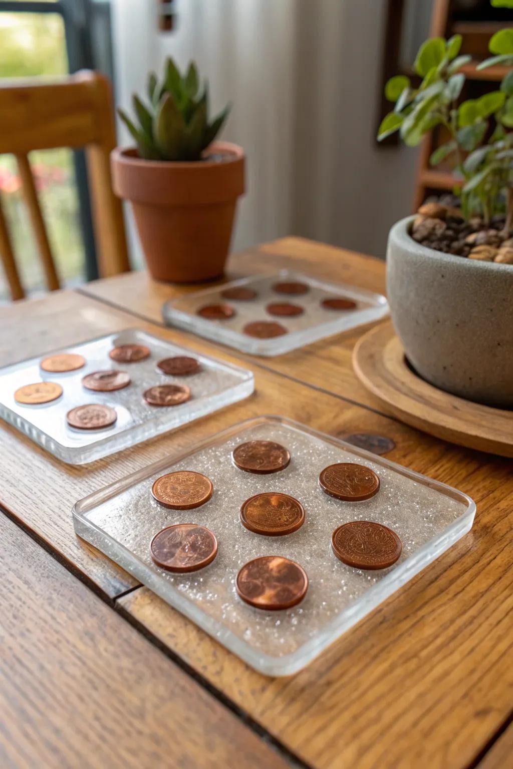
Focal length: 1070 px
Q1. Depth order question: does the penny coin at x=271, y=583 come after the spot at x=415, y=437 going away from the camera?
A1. No.

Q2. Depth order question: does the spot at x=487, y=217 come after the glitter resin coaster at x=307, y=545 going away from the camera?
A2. Yes.

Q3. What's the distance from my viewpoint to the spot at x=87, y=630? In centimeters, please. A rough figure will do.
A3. Its depth is about 31 cm.

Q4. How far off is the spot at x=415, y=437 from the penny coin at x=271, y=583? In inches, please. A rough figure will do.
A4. Just about 4 in.

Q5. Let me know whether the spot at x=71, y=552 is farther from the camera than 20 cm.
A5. Yes.

